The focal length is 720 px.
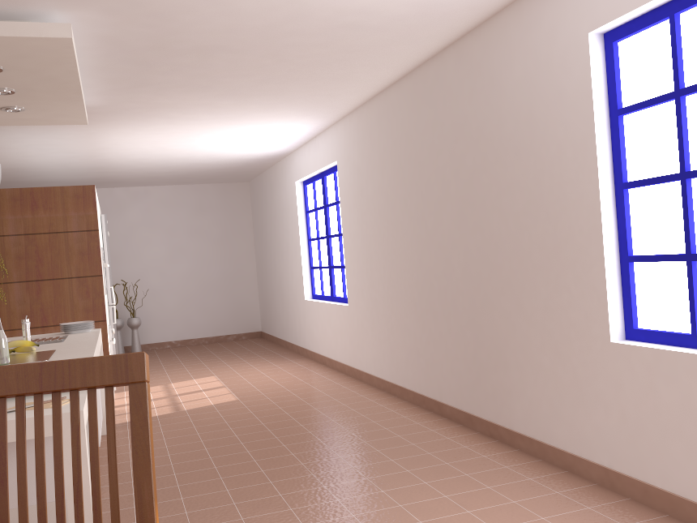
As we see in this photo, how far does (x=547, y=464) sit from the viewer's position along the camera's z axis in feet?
12.6

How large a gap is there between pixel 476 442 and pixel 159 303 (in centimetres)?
768

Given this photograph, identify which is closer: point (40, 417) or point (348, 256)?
point (40, 417)

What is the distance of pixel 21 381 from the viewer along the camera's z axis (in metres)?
1.31

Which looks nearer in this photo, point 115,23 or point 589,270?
point 589,270

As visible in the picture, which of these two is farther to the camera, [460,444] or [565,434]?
[460,444]

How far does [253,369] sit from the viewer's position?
322 inches

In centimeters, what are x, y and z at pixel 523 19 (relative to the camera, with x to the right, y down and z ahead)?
(93, -128, 379)

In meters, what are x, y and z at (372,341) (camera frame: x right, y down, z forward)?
(0.22, 0.73, 6.49)

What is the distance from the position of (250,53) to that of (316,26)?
617 mm

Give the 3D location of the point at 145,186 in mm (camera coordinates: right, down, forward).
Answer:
(-3086, -1146, 11035)

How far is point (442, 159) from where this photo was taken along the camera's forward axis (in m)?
4.85

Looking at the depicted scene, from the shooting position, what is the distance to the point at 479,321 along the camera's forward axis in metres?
4.52

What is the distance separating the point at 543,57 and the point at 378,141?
96.1 inches

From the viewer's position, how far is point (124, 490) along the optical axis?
4021 mm

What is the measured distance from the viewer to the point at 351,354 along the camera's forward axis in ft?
23.4

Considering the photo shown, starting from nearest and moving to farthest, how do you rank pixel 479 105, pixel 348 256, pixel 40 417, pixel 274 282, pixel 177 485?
pixel 40 417, pixel 177 485, pixel 479 105, pixel 348 256, pixel 274 282

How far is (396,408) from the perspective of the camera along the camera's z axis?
5.53 meters

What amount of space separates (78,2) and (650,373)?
3118mm

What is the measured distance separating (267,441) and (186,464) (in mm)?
605

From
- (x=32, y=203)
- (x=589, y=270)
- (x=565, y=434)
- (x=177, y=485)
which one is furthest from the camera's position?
(x=32, y=203)

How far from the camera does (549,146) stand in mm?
3657

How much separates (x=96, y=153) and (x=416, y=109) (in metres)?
4.09
